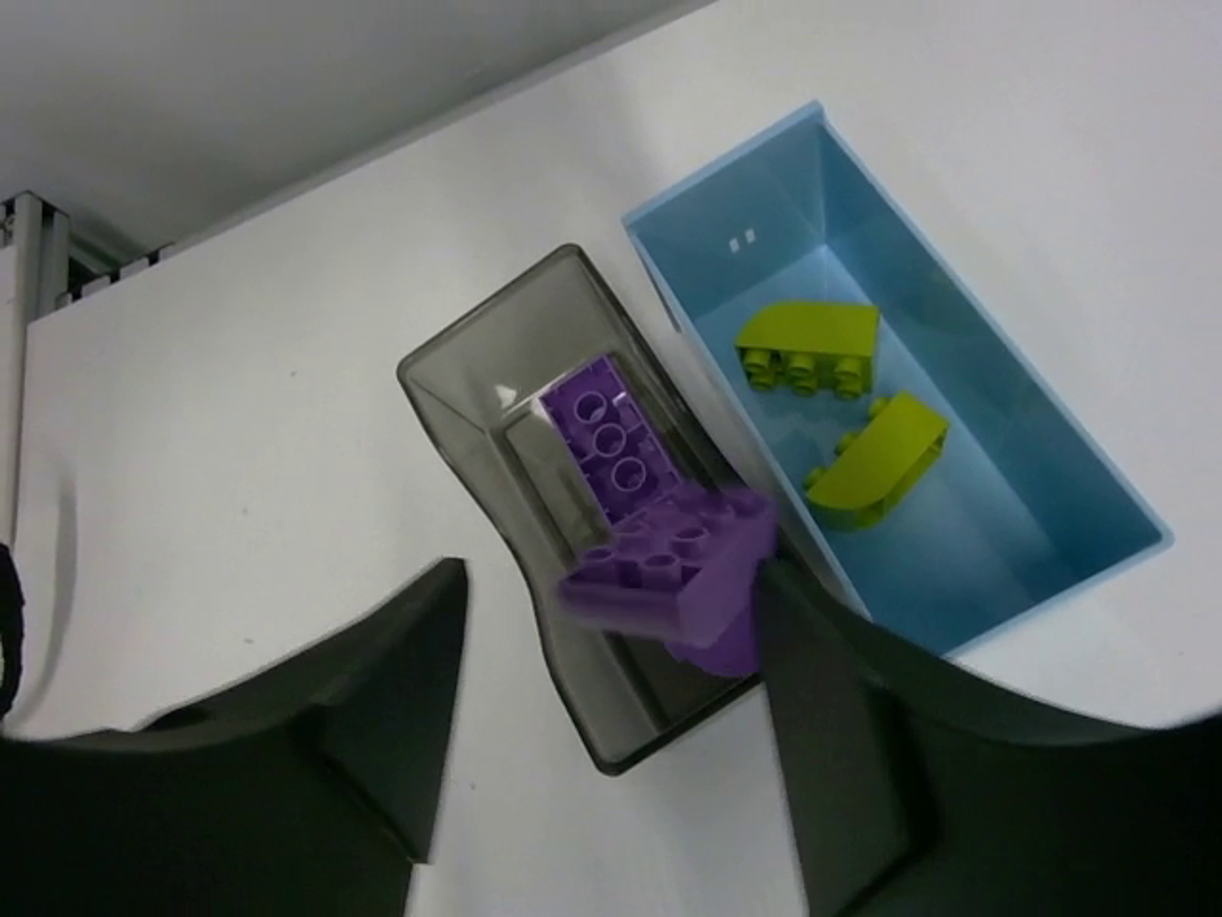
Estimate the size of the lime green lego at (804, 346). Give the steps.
Physical size ≈ 4.7 cm
Opposite edges: (735, 340), (872, 353)
Size in pixels = √((872 - 735)² + (353 - 340)²) = 138 px
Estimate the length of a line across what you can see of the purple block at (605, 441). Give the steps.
Physical size ≈ 3.0 cm
Opposite edges: (574, 460), (643, 419)
Size in pixels = √((643 - 574)² + (460 - 419)²) = 80 px
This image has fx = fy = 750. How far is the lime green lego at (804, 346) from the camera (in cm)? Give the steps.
Distance = focal length · physical size / size in pixels = 750 · 4.7 / 138 = 25.5 cm
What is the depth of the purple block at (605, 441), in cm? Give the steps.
Distance = focal length · physical size / size in pixels = 750 · 3.0 / 80 = 28.1 cm
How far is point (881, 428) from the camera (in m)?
0.24
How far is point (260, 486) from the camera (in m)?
0.35
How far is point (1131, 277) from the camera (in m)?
0.27
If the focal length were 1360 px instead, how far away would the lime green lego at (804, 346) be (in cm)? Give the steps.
Distance = focal length · physical size / size in pixels = 1360 · 4.7 / 138 = 46.3 cm
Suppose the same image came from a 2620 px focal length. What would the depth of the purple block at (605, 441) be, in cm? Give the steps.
Distance = focal length · physical size / size in pixels = 2620 · 3.0 / 80 = 98.2 cm
